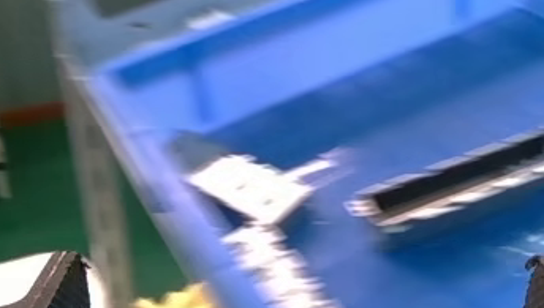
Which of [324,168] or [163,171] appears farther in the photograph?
[324,168]

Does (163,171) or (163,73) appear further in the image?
(163,73)

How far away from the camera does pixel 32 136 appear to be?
2593 millimetres

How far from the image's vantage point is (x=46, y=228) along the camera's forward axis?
7.009 ft

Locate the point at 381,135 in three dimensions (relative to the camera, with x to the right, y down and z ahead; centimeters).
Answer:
(7.2, -1.1, 45.5)

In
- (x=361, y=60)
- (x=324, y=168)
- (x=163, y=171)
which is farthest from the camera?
(x=361, y=60)

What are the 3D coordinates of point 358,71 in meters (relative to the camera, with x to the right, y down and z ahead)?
(0.063, -0.059, 0.519)

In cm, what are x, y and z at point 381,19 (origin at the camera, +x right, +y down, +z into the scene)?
(8.0, -9.6, 51.6)

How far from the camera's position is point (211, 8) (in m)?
0.634

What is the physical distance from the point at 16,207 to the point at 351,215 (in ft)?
6.653

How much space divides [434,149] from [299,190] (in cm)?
10.0

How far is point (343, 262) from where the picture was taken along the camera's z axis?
0.366 m

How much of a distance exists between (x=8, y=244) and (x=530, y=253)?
1.961 m

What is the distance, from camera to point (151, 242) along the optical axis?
2.092 m

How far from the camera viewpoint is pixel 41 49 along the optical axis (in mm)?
2551

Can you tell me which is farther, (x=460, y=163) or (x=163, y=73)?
(x=163, y=73)

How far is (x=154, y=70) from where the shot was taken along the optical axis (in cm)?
44.7

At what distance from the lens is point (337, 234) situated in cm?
38.5

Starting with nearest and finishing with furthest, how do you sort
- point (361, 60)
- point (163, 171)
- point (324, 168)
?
point (163, 171) → point (324, 168) → point (361, 60)

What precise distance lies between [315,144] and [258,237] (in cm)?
11.8

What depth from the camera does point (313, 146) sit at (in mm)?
453

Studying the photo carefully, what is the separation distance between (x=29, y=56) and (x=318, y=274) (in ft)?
7.848

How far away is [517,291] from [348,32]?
23.9cm
